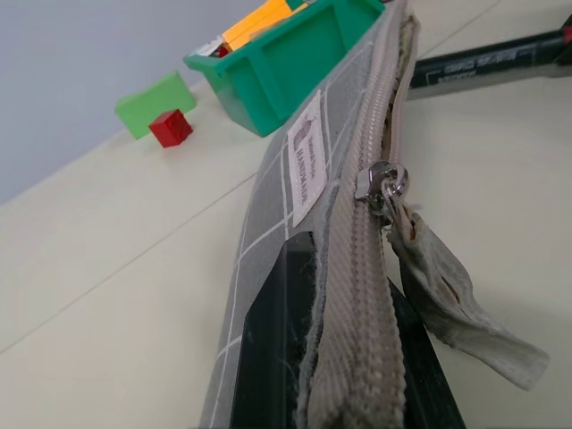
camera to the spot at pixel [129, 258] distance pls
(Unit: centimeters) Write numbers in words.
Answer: twenty-seven centimetres
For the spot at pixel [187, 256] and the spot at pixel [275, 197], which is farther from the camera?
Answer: the spot at pixel [187, 256]
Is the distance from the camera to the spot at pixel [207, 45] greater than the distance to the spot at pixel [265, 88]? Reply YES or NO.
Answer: YES
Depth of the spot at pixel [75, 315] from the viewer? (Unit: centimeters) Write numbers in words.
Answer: twenty-four centimetres
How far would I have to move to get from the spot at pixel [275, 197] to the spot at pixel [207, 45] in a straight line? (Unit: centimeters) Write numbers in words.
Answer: thirty centimetres
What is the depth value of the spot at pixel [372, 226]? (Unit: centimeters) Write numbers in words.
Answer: seven centimetres
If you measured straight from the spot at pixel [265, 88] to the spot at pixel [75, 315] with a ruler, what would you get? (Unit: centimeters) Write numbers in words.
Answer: twenty-three centimetres
